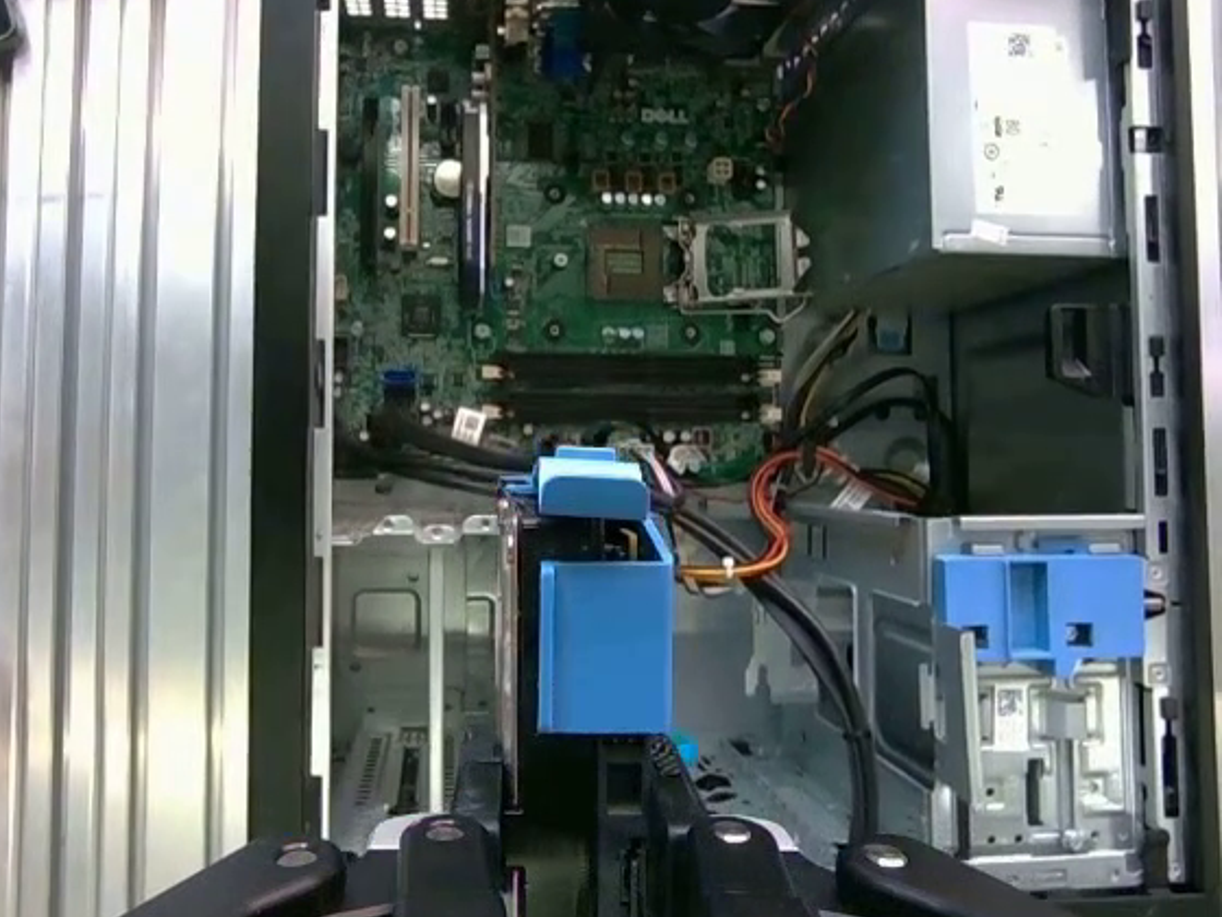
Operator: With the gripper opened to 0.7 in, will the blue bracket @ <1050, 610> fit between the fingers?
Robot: no
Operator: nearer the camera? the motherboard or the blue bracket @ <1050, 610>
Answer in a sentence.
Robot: The nearer to the camera, of the motherboard and the blue bracket @ <1050, 610>, is the blue bracket.
